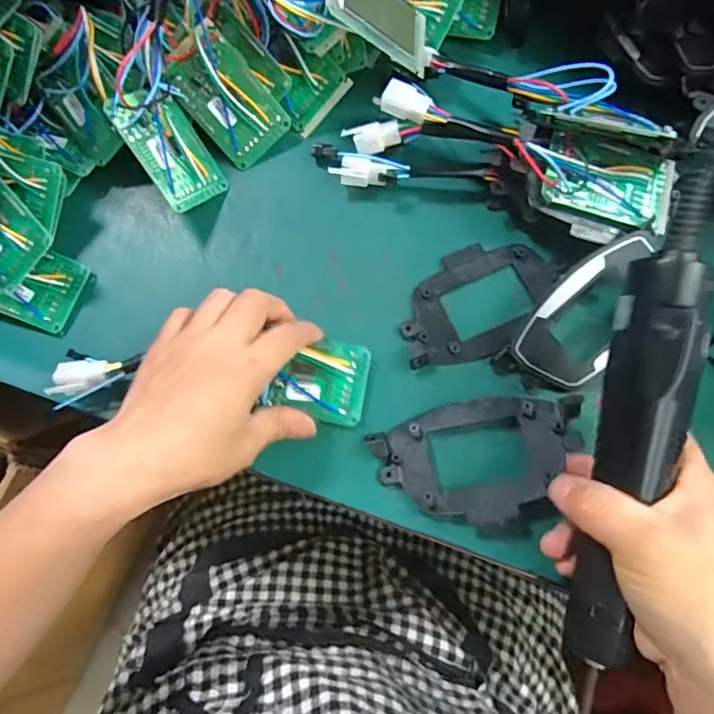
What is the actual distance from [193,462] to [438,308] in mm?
176

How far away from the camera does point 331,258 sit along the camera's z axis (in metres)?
0.347

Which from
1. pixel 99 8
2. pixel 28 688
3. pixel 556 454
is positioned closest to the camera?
pixel 556 454

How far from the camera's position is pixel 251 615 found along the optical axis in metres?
0.382

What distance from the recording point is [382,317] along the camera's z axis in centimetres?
33.3

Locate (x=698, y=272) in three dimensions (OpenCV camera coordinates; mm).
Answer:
(150, -37, 229)

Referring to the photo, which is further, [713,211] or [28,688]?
[28,688]

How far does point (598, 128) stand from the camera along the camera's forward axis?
30.7 cm

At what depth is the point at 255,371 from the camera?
0.265 metres

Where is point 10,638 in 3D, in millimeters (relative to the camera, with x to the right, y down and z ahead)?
(-158, 129, 238)

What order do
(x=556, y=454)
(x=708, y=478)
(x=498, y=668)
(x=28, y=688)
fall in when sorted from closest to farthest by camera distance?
(x=708, y=478) → (x=556, y=454) → (x=498, y=668) → (x=28, y=688)

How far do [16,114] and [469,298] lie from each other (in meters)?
0.328

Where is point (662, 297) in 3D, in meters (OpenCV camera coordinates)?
(0.136, -0.027, 0.232)

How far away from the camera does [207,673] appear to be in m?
0.320

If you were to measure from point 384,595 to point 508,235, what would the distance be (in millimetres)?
295

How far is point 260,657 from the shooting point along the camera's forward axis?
1.065 feet

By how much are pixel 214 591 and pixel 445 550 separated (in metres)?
0.210

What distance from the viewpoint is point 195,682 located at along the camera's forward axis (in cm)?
31.6

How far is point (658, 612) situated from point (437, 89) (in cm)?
34.2

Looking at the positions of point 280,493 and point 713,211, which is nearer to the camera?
point 713,211

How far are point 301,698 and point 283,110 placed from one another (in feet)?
1.209

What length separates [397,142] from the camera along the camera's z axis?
0.348 metres

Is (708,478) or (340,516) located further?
(340,516)
